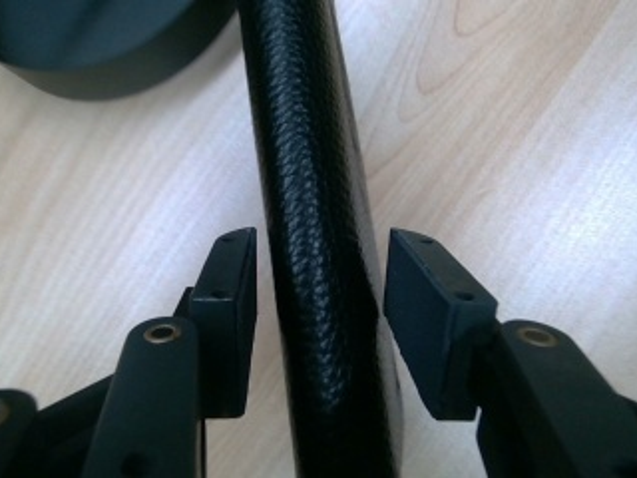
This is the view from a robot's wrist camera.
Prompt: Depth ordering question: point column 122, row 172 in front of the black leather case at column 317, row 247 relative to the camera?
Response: no

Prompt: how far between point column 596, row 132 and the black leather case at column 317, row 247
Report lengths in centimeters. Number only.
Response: 15.0

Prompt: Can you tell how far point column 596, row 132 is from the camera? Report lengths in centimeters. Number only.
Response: 18.2

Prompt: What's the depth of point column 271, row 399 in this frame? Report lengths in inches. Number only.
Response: 7.1

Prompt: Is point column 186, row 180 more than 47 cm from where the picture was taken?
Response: no

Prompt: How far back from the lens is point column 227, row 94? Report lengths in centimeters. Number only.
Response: 19.7

